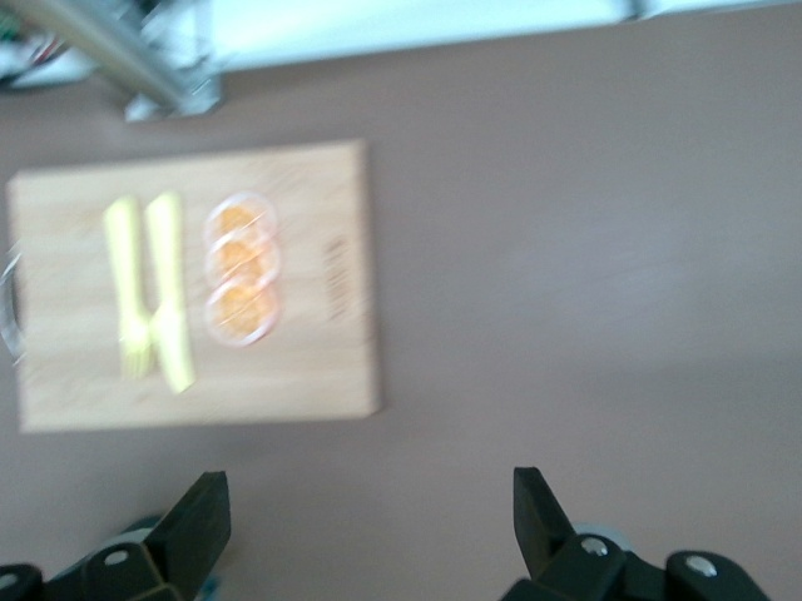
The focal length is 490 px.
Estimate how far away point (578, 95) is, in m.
0.421
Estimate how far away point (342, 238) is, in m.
0.423
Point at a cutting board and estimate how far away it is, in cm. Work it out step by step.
Location: (310, 369)
Edge pixels: (18, 297), (369, 278)
Size in pixels = sqrt((369 - 18)**2 + (297 - 278)**2) = 352 px
Physical size ~ 33.3 cm
Distance from the camera = focal length * physical size / size in pixels = 490 * 33.3 / 352 = 46.4 cm
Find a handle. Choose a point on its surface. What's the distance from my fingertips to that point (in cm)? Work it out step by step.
Where the fingertips would meet: pixel (372, 479), depth ~ 16.4 cm
Handle: pixel (9, 328), depth ~ 45.9 cm
Ahead = object depth - fingertip depth = 45.9 - 16.4 = 29.5 cm
Right of the fingertips ~ -36.7 cm
Down from the fingertips ~ -3.5 cm
Total distance = sqrt(ahead**2 + right**2 + down**2) = sqrt(29.5**2 + (-36.7)**2 + (-3.5)**2) = 47.2 cm
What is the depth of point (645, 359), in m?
0.413
